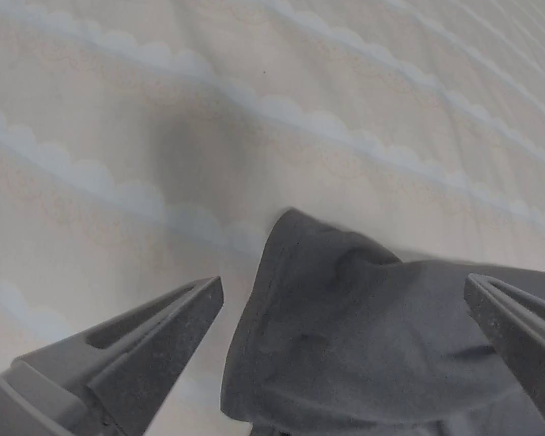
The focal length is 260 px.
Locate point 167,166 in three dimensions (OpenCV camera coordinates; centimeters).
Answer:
(-5.5, -2.4, 13.5)

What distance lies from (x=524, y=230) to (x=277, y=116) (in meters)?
0.24

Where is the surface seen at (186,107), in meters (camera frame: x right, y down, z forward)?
(-0.049, -0.057, 0.138)

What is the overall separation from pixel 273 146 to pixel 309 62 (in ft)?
0.21

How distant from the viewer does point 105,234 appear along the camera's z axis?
0.13m

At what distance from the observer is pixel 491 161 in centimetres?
17.2

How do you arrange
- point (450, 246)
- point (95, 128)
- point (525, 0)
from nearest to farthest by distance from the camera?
1. point (95, 128)
2. point (450, 246)
3. point (525, 0)

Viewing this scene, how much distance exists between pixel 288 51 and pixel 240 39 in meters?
0.03

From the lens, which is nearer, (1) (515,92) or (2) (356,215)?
(2) (356,215)

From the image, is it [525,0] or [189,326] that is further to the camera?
[525,0]

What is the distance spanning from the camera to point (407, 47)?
16.6 cm

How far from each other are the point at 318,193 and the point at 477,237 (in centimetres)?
13.1

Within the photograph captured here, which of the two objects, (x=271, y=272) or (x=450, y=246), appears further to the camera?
(x=450, y=246)

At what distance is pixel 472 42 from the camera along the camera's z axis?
7.24 inches

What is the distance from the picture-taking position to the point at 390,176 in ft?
0.51

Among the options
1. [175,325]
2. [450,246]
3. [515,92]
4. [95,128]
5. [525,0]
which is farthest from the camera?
[525,0]

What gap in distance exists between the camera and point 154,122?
0.442 ft

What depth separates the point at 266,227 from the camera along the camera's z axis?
141 millimetres

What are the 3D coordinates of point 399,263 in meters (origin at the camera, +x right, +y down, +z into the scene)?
(0.075, 0.030, 0.150)

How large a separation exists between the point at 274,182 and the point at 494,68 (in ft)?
0.89

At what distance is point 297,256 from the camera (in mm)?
138

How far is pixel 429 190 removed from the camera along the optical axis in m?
0.16

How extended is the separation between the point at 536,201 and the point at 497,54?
0.18 m
